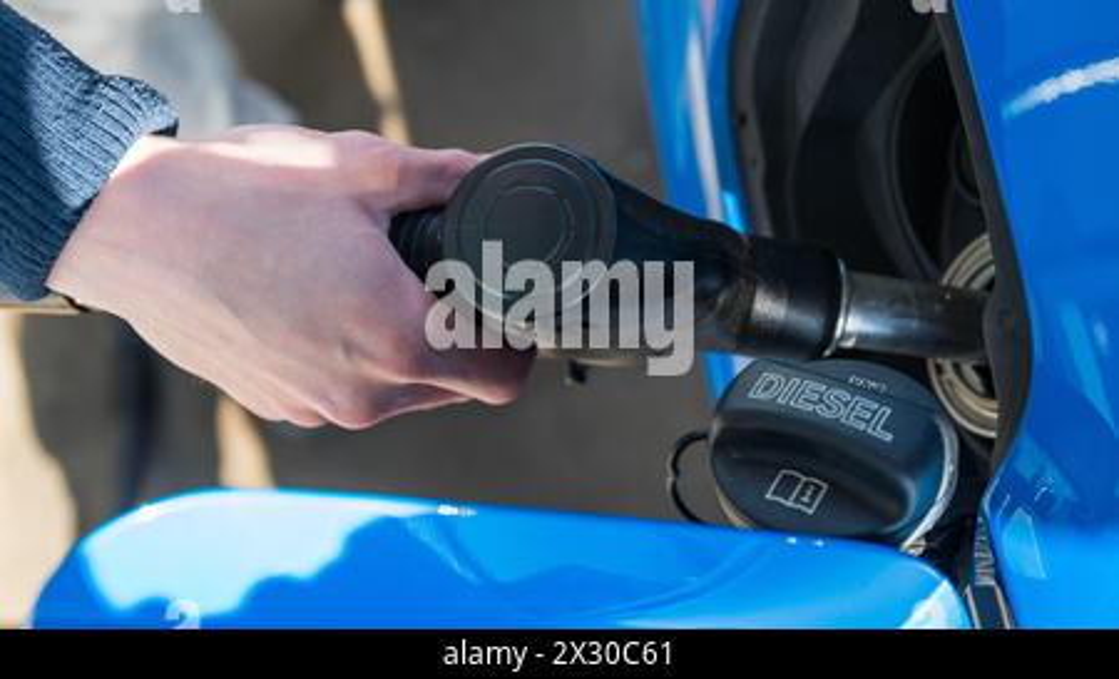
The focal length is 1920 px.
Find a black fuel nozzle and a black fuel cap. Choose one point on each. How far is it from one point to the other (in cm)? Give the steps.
Black fuel nozzle: pixel (660, 235), depth ≈ 58.2 cm
Black fuel cap: pixel (834, 451), depth ≈ 60.1 cm
Gap across the image ≈ 8.7 cm
Depth gap = 60.1 - 58.2 = 1.9 cm
Distance = √(gap across the image² + depth gap²) = √(8.7² + 1.9²) = 8.9 cm
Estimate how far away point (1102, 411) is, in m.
0.558
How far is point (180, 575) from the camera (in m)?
0.545
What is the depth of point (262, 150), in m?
0.646
